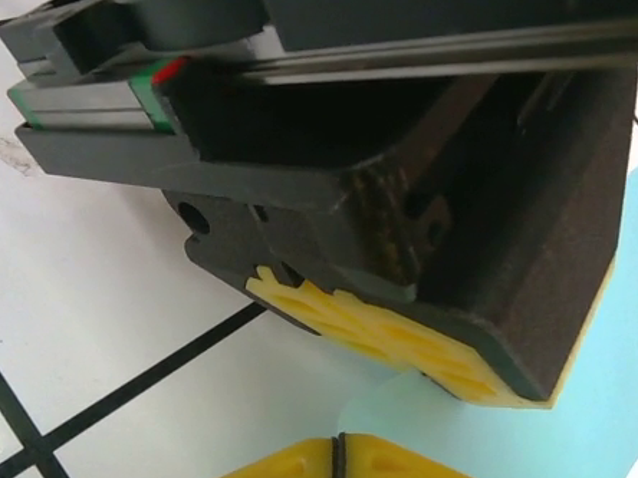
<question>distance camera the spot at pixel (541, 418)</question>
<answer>16.9 cm.</answer>
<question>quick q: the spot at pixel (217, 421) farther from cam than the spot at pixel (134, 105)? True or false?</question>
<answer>True.</answer>
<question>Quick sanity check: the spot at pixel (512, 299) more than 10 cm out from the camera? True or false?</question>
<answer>False.</answer>
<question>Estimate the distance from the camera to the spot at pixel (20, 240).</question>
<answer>13.4 cm.</answer>
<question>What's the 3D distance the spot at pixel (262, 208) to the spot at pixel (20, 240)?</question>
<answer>9.2 cm.</answer>
